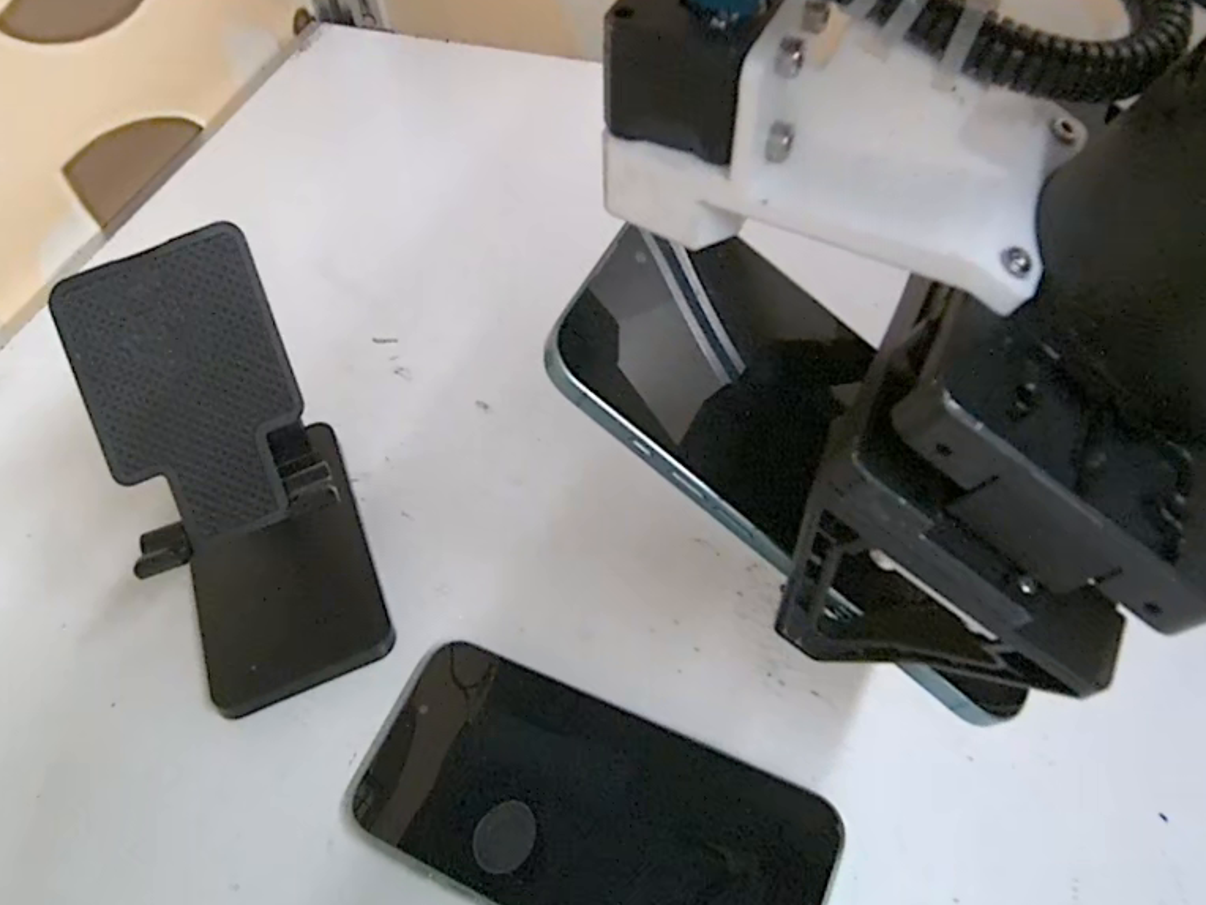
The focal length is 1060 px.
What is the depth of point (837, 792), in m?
0.331
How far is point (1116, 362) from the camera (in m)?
0.185
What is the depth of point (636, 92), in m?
0.212
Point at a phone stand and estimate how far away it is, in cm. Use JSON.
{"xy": [168, 324], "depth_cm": 35.5}
